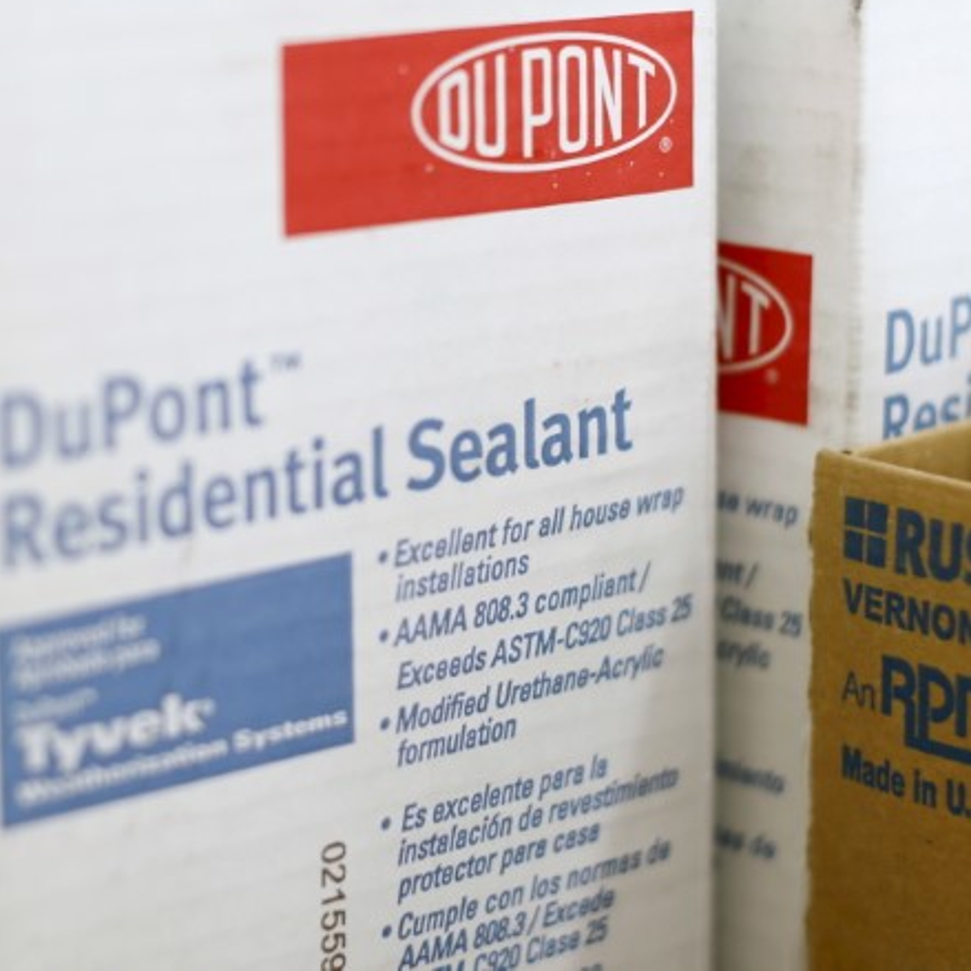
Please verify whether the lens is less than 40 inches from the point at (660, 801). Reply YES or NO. YES
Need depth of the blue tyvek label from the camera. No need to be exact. About 26 inches
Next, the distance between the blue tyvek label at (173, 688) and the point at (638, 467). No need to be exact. About 5 inches
